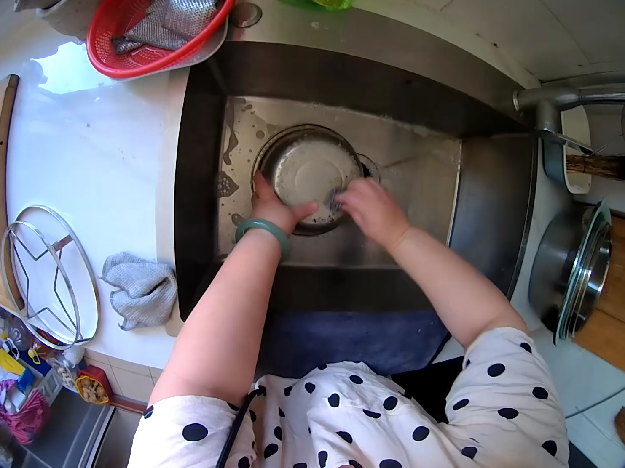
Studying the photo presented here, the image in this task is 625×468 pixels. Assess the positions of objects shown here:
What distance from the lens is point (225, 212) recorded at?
46.6 centimetres

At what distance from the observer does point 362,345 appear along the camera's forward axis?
324mm

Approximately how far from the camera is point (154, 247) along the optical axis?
251 millimetres

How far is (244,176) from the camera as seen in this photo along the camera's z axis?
1.504 ft

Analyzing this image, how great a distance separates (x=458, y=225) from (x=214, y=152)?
537 mm

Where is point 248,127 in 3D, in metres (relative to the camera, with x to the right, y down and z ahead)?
(-0.118, -0.195, 0.438)

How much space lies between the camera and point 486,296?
0.247m

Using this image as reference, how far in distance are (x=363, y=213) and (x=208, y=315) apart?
0.241 metres

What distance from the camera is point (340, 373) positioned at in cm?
28.0

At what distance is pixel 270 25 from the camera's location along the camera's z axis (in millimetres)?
241

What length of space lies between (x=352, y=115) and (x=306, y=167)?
16.9cm

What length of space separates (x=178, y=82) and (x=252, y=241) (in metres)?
0.201

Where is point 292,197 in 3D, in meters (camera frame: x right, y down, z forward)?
(-0.030, -0.056, 0.392)

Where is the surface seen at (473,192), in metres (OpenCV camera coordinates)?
(0.360, -0.089, 0.495)

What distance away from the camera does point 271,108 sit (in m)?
0.433

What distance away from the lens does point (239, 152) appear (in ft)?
1.466

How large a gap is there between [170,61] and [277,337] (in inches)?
12.45
